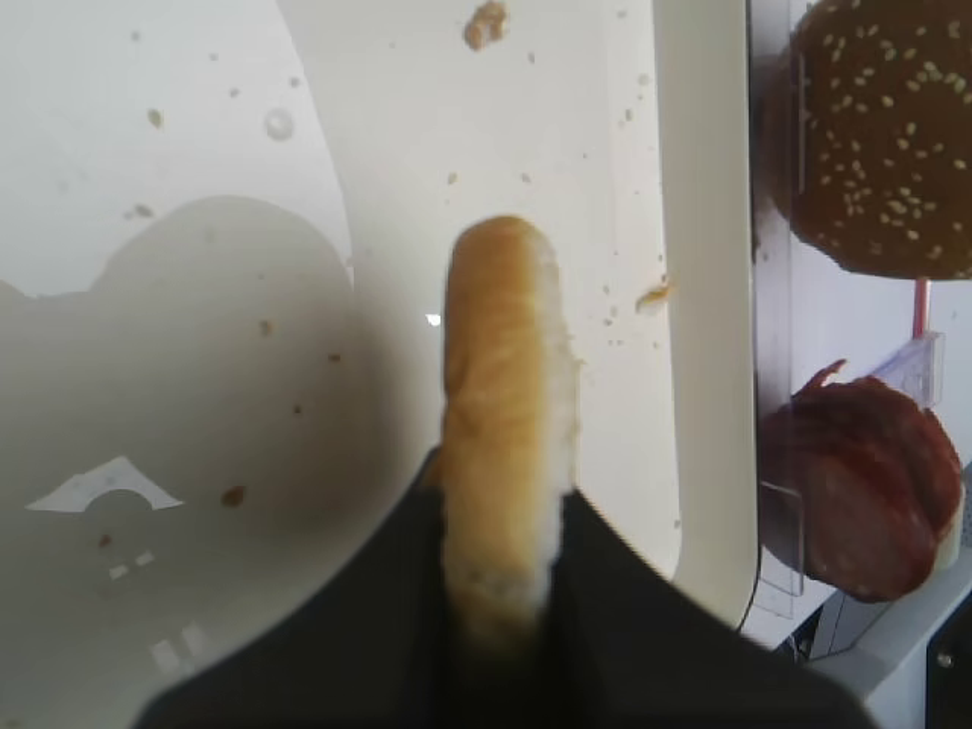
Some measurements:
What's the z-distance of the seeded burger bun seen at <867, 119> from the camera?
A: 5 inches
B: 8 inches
B
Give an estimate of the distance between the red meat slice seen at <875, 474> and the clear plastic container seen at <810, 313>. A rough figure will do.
3 inches.
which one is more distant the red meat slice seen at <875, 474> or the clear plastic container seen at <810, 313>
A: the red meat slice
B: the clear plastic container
B
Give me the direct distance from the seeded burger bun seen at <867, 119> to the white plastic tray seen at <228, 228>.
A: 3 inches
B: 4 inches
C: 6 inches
C
